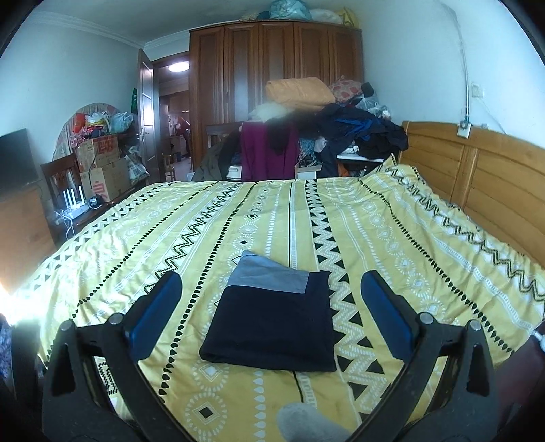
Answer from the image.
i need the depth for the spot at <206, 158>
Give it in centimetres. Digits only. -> 197.6
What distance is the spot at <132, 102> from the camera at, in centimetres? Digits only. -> 207.7
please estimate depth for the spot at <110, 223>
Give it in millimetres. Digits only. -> 833
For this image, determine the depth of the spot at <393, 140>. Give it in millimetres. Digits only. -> 1250
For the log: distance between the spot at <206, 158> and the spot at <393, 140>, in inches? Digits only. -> 66.9
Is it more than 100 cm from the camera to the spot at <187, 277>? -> no
